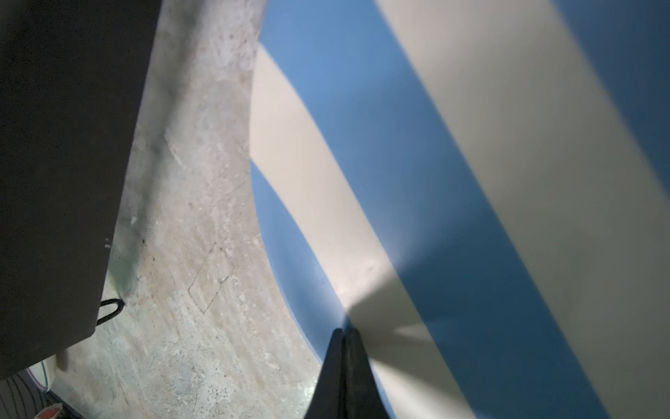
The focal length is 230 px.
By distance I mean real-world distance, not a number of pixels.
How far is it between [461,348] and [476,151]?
0.191 feet

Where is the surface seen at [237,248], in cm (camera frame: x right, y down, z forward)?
(-5.7, 2.1, 12.6)

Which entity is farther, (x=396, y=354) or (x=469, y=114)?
(x=396, y=354)

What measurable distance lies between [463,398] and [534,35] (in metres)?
0.102

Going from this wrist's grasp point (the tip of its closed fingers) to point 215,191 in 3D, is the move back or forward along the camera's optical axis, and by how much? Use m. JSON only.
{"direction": "forward", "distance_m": 0.030}

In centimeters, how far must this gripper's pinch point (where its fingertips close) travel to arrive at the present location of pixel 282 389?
7.0

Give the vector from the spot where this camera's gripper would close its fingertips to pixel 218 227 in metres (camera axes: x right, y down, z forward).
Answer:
(-0.068, -0.040, 0.035)

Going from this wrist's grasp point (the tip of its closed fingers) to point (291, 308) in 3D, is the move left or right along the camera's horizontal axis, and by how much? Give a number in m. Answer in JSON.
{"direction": "left", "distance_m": 0.023}

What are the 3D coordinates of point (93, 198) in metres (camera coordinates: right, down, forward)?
(-0.120, -0.004, 0.112)

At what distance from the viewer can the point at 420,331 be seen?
8.1 centimetres

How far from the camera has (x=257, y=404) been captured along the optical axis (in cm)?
14.8

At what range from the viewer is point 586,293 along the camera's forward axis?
62mm

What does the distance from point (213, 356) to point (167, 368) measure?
7.8 centimetres

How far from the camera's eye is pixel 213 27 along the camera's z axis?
0.336 ft

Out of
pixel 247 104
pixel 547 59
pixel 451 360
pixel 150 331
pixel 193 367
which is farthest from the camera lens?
pixel 150 331

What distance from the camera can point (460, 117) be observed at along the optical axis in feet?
0.202

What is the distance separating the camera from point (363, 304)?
0.291ft

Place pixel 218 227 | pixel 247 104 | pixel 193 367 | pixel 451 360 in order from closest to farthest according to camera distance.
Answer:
pixel 451 360, pixel 247 104, pixel 218 227, pixel 193 367

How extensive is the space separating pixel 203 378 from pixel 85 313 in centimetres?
9.0

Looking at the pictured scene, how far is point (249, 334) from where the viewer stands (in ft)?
0.447

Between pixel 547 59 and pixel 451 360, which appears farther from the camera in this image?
pixel 451 360

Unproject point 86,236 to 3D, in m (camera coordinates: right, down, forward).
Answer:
(-0.134, 0.015, 0.122)

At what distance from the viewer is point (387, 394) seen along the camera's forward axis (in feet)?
0.297

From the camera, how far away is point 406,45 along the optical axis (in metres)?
0.060

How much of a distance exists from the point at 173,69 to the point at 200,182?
54mm

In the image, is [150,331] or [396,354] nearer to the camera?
[396,354]

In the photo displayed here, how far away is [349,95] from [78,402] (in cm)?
61.3
